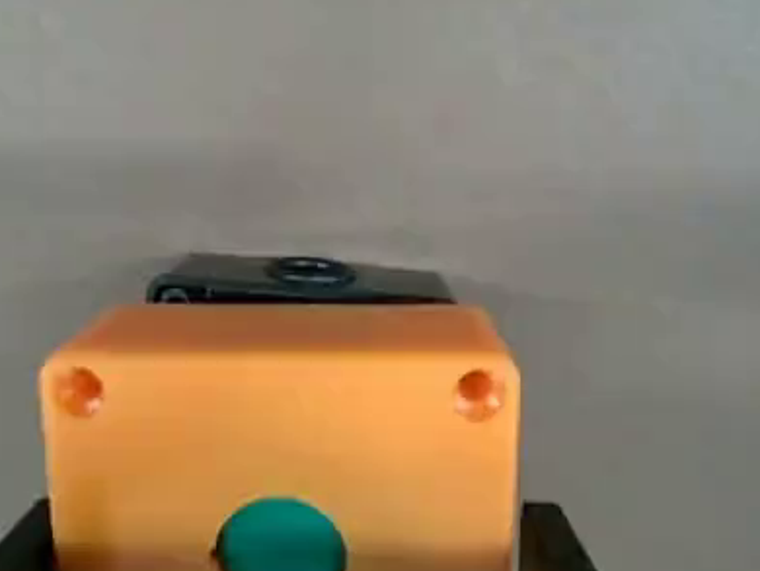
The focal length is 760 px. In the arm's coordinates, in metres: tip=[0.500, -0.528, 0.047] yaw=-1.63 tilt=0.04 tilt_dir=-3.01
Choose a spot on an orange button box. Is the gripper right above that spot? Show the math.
Orange button box: at (281, 511)
Going straight down, the gripper lands at: (304, 513)
Gap right in the picture ≈ -0.002 m
Gap up in the picture ≈ 0.017 m
Picture right, in the arm's axes = (cos(yaw), sin(yaw)) = (cos(-1.63), sin(-1.63)) = (-0.059, -0.998)
Picture up, in the arm's axes = (-sin(yaw), cos(yaw)) = (0.998, -0.059)
Move = gap right * picture right + gap up * picture up = -0.002 * (-0.059, -0.998) + 0.017 * (0.998, -0.059) = (0.017, 0.001) m
Target = tip + move = (0.500, -0.528) + (0.017, 0.001) = (0.517, -0.527) m
Length of the move = sqrt(0.017^2 + 0.001^2) = 0.017 m
Lined up (within 0.02 m)? 0.017 < 0.02, so yes
